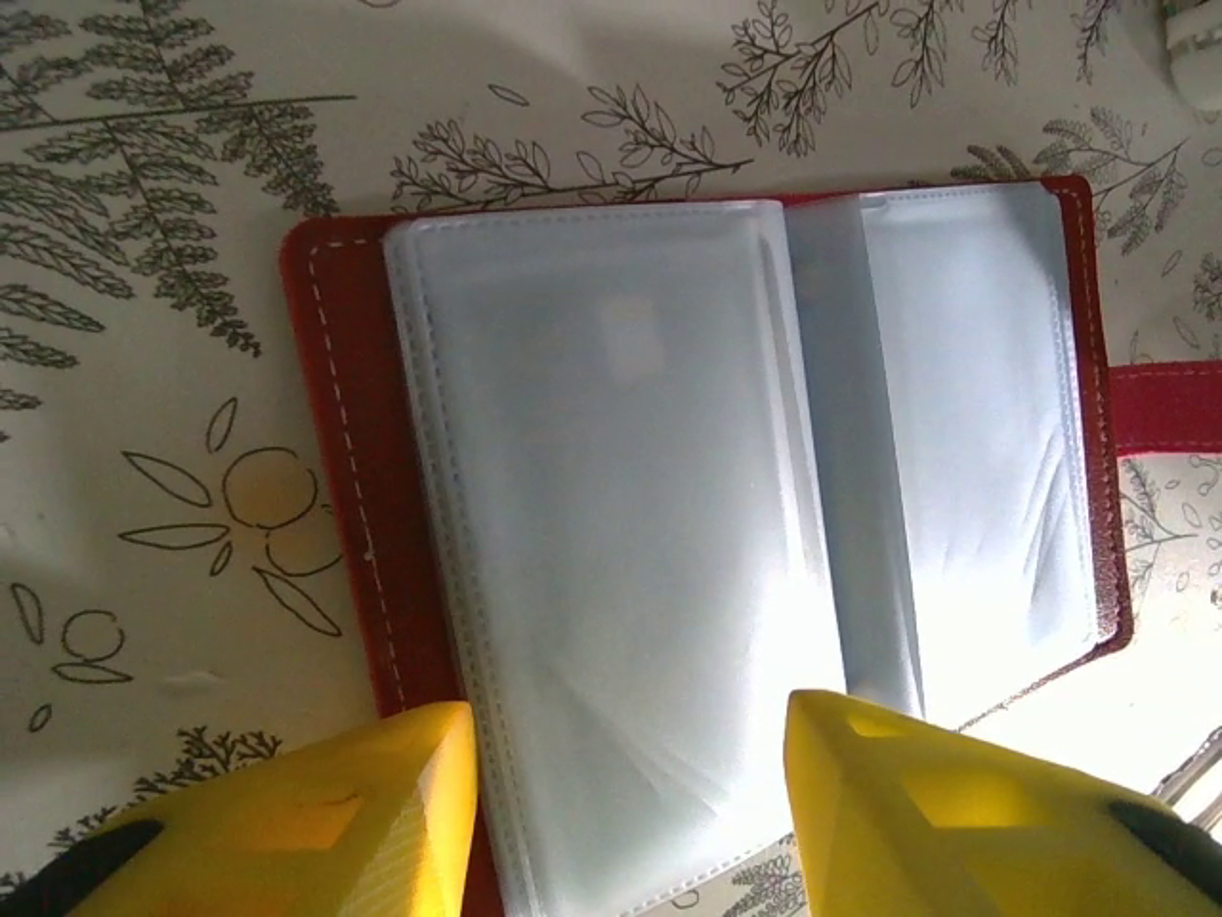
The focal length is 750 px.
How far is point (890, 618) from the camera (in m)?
0.127
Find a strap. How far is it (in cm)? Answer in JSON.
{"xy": [1165, 402], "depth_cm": 16.3}
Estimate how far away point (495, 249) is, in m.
0.090
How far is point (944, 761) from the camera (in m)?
0.071
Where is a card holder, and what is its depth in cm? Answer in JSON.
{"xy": [608, 392], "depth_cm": 9.8}
